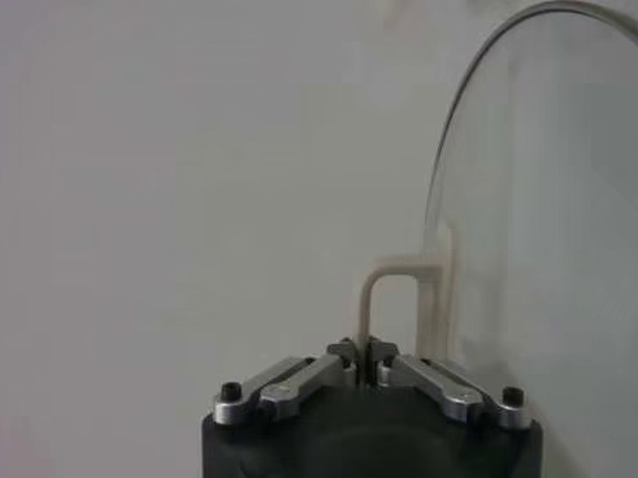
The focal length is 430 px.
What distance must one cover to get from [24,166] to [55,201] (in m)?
0.05

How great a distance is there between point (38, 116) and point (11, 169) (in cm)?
6.8

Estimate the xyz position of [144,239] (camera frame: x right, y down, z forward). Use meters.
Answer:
(-0.193, 0.001, 0.486)

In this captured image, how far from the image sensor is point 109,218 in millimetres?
489

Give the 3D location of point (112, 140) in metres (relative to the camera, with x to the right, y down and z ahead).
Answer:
(-0.227, -0.108, 0.484)

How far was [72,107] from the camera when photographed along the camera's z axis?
1.602ft

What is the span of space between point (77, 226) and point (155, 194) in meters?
0.10

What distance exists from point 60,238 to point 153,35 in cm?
24.9

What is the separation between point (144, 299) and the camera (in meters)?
0.49

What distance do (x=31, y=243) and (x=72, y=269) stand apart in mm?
55

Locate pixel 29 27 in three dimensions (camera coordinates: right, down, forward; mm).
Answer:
(-316, -231, 484)

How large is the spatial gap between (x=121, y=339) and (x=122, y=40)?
0.33m

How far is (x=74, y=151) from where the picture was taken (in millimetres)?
489

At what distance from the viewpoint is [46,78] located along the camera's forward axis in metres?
0.49

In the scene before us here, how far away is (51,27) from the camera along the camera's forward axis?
1.585 ft

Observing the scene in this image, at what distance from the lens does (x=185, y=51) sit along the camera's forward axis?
473 mm

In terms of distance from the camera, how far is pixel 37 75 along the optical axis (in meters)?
0.49

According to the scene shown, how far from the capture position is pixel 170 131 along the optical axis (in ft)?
1.56
